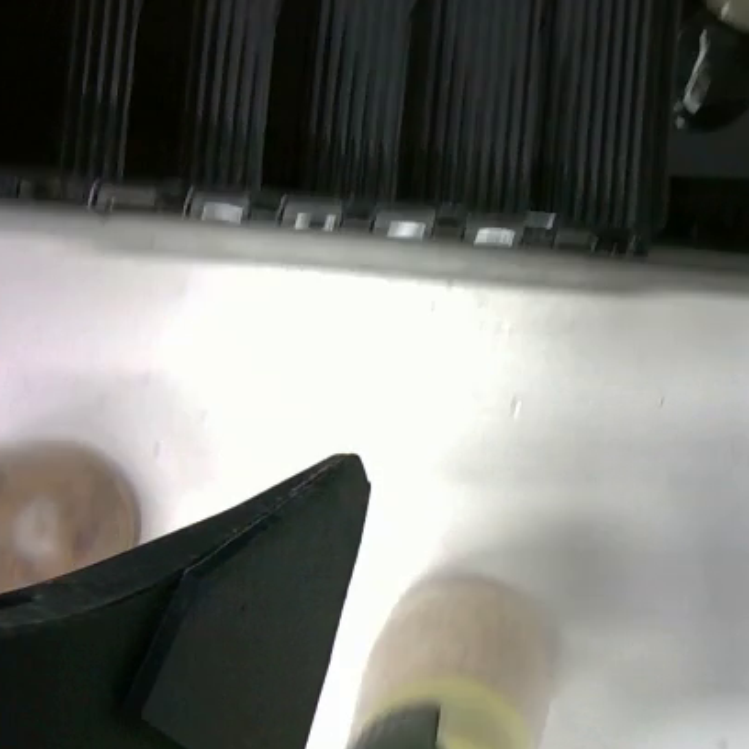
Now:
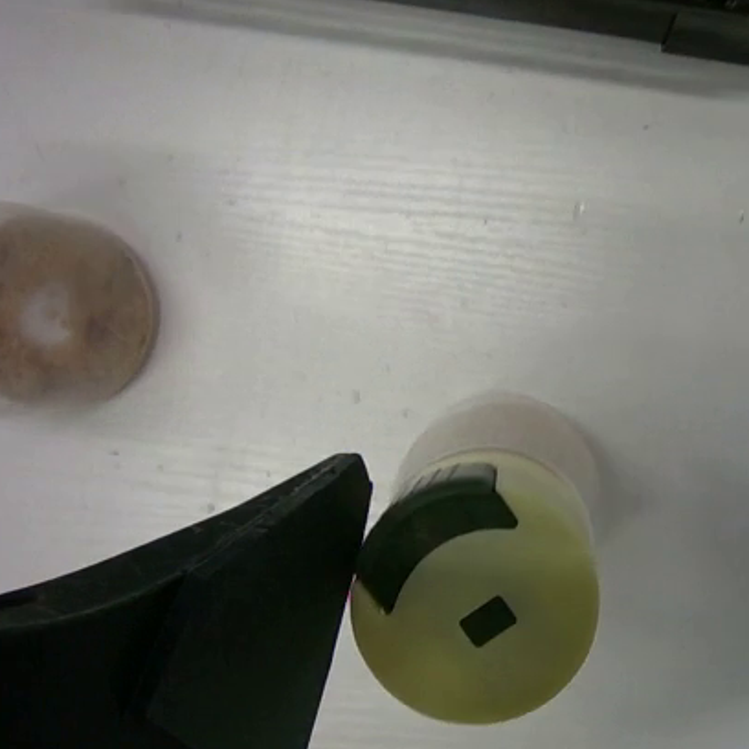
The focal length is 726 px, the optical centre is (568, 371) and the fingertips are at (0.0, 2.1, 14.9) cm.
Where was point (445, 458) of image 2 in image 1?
[396, 691]
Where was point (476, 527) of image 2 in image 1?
out of view
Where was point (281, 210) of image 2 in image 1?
[250, 419]
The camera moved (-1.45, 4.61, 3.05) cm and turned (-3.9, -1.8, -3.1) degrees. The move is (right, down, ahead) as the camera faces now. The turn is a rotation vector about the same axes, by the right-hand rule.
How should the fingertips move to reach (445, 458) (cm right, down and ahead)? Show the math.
Match in image 1: (396, 691)
Lens distortion: small
With the camera's turn undone = (396, 691) rotated by (3.9, 1.8, 3.1) degrees = (409, 623)
Disparity in y = 623 - 458 = 165 px
Pixels from centre = 623 - 371 = 252 px
Depth = (focal length * move down - pixels from centre * move ahead) / disparity = (726 * 4.61 - 252 * 3.05) / 165 = (3346.86 - 768.6) / 165 = 2578.26 / 165 = 15.6 cm
Right of the camera = (x - centre x) * depth / focal length = (445 - 568) * 15.6 / 726 = -2.6 cm
Down from the camera = (y - centre y) * depth / focal length = (458 - 371) * 15.6 / 726 = 1.9 cm
Offset = (right, down, depth) - fingertips = (-2.6, 1.9, 15.6) - (0.0, 2.1, 14.9) = (-2.6, -0.2, 0.7) cm
Between the fingers? maybe
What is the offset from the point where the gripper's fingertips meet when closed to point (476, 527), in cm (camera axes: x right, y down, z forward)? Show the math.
Match in image 1: out of view, so can't triangulate
Depth by eye ~ 13.0 cm
Right of the camera = (x - centre x) * depth / focal length = (476 - 568) * 13.0 / 726 = -1.6 cm
Down from the camera = (y - centre y) * depth / focal length = (527 - 371) * 13.0 / 726 = 2.8 cm
Offset = (right, down, depth) - fingertips = (-1.6, 2.8, 13.0) - (0.0, 2.1, 14.9) = (-1.6, 0.7, -1.9) cm
Between the fingers? yes
